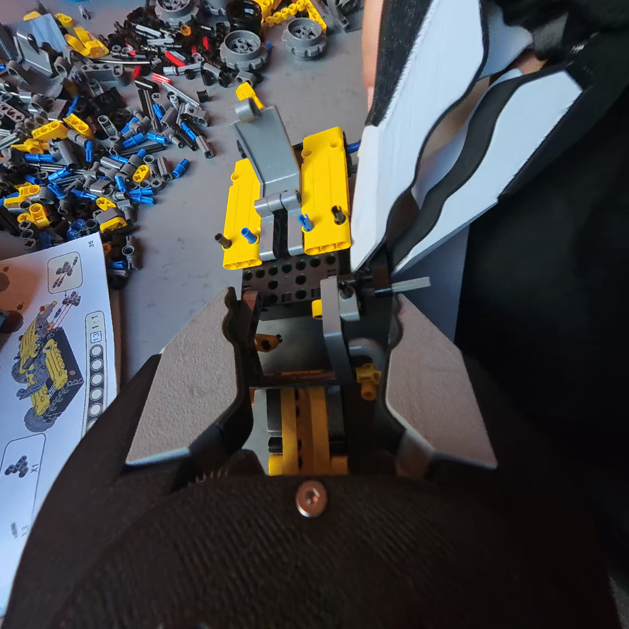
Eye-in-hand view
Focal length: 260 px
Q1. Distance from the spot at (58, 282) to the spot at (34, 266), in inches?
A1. 0.8 inches

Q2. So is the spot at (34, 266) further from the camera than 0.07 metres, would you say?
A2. Yes

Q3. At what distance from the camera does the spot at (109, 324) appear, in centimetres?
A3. 15.3 centimetres

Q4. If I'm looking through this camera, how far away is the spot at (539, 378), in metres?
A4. 0.138 metres

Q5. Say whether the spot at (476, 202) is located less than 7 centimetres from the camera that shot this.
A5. No

